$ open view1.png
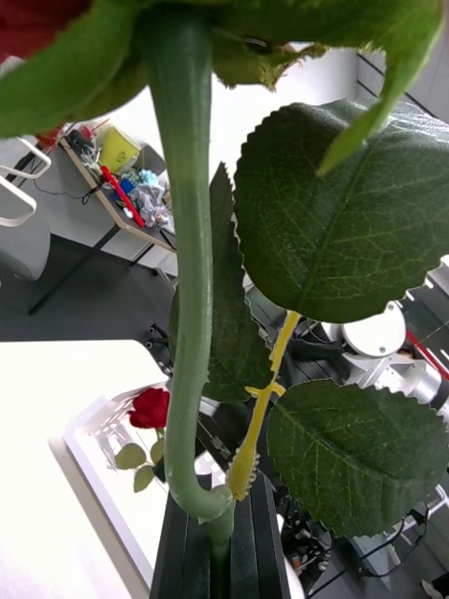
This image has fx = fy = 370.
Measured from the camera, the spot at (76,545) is 0.5 m away.
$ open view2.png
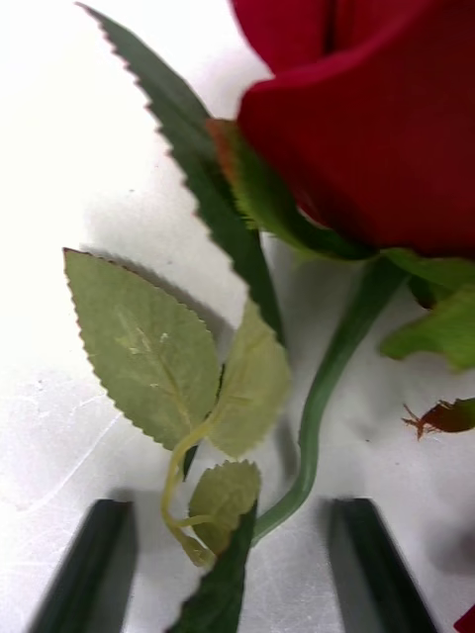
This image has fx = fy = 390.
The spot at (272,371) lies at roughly 0.1 m from the camera.
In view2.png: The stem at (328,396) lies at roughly 0.1 m from the camera.
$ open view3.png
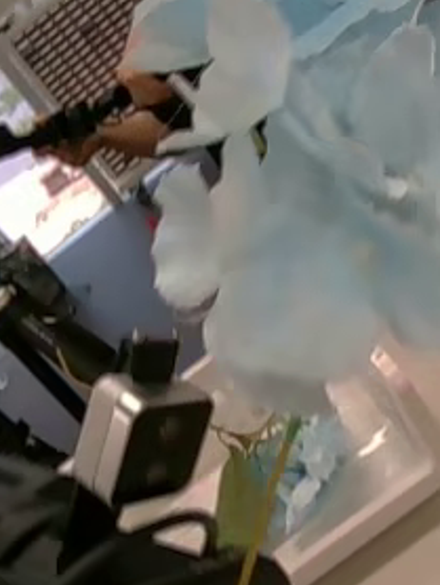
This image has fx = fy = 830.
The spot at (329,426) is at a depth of 0.7 m.
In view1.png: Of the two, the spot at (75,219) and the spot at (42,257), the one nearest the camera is the spot at (42,257).
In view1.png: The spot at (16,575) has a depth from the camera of 0.4 m.
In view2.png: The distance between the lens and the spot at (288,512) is 0.1 m.
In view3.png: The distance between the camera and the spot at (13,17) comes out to 4.3 m.
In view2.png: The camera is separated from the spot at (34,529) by 0.1 m.
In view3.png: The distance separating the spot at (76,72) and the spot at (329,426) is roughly 4.1 m.
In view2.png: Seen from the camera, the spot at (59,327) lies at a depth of 0.1 m.
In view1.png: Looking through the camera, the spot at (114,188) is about 2.0 m away.
